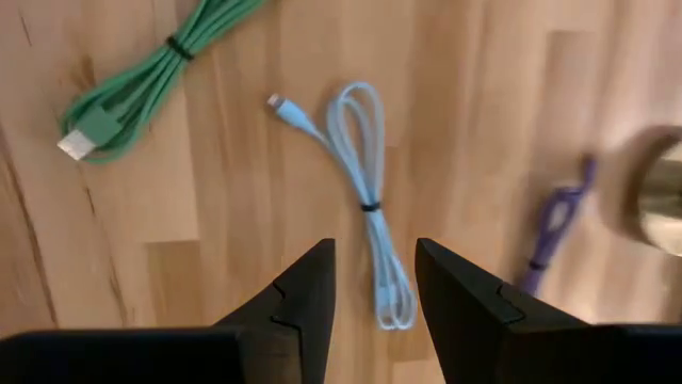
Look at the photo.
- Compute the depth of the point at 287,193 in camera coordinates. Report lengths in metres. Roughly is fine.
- The camera is 0.22 m from the point at 287,193.
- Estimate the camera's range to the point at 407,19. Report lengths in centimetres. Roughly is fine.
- Approximately 20 cm.
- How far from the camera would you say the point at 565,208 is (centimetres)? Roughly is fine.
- Around 26 cm.
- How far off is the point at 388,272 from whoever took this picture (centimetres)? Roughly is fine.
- That's 24 cm.
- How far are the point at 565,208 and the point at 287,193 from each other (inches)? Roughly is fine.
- The distance is about 8 in.
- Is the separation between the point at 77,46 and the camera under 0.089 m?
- No.
